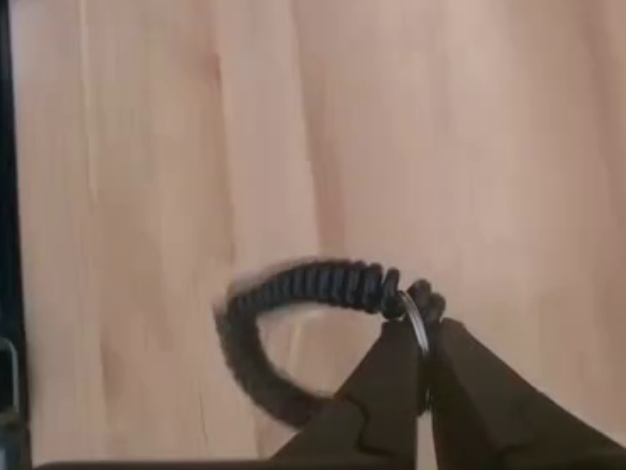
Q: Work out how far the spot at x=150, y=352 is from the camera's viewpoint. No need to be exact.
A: I'd estimate 30 cm.
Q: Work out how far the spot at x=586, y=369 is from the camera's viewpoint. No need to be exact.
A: I'd estimate 21 cm.
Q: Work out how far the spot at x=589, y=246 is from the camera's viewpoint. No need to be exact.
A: I'd estimate 21 cm.
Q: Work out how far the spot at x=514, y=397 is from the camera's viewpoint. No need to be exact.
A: I'd estimate 7 cm.
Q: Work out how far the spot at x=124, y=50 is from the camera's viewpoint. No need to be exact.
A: I'd estimate 33 cm.
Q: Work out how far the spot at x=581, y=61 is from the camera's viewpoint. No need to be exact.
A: I'd estimate 22 cm.
